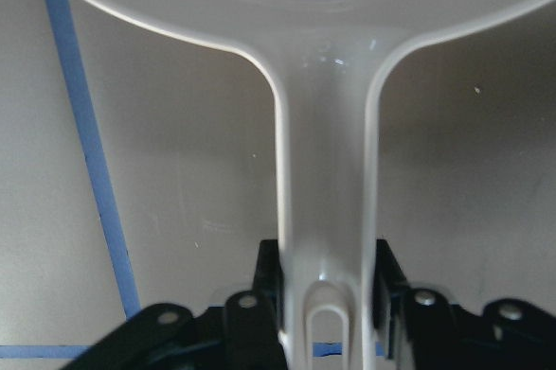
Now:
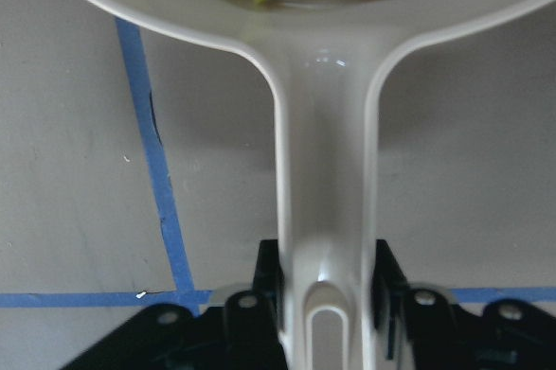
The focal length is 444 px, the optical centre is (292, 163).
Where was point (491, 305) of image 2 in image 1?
on the gripper
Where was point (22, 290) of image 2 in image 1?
hidden
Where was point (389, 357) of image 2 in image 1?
on the gripper
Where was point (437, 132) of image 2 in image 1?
out of view
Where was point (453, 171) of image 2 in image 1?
out of view
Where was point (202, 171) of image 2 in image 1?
out of view
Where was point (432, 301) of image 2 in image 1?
on the gripper
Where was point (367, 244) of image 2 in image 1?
moved
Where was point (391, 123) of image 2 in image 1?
out of view
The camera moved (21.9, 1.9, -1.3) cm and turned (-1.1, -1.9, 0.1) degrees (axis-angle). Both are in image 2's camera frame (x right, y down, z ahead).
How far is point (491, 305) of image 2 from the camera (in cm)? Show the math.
Same point in image 1: it moves with the camera, so can't triangulate
Estimated depth ≈ 10.8 cm
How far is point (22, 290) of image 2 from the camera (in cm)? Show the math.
Same point in image 1: hidden, so can't triangulate
Estimated depth ≈ 25.6 cm
